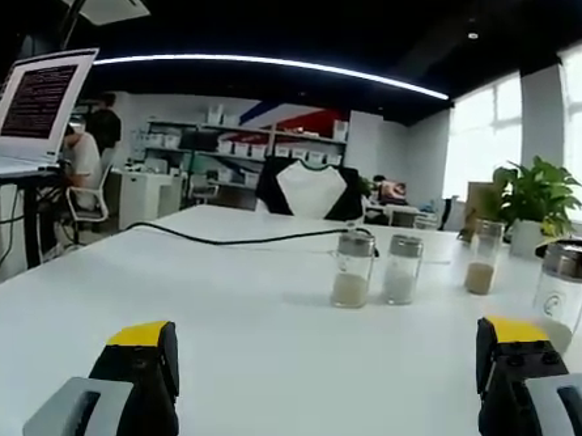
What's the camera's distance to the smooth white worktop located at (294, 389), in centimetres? It's about 17.4 cm away.
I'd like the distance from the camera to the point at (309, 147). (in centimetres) 497.7 cm from the camera.
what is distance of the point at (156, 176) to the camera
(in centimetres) Roughly 311.3 cm.
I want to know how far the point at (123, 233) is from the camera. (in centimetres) It's roughly 48.9 cm from the lens.
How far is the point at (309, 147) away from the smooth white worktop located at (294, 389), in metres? I get 5.021 m.
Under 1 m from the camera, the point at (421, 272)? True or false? True.
